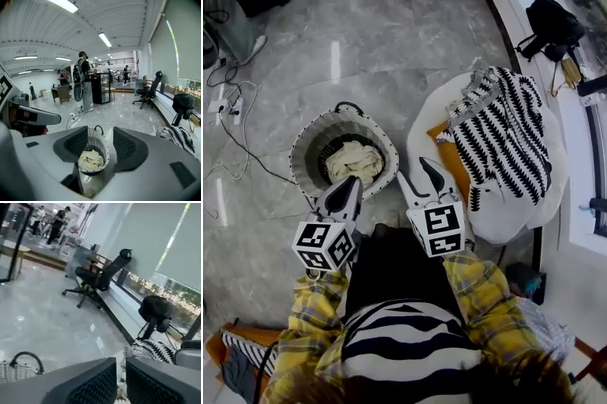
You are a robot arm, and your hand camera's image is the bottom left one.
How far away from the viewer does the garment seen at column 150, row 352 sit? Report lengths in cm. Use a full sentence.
Along the camera's viewing axis, the garment seen at column 150, row 352 is 78.1 cm out.
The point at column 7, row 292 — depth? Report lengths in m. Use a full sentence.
The point at column 7, row 292 has a depth from the camera of 1.458 m.
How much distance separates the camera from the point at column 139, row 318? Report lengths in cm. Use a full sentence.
The camera is separated from the point at column 139, row 318 by 151.9 cm.
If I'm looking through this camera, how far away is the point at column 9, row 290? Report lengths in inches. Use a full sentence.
From the viewpoint of this photo, the point at column 9, row 290 is 60.1 in away.
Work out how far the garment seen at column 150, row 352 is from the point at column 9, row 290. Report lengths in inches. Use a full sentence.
The point at column 9, row 290 lies at a distance from the garment seen at column 150, row 352 of about 66.3 in.
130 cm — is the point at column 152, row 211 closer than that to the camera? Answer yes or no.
no
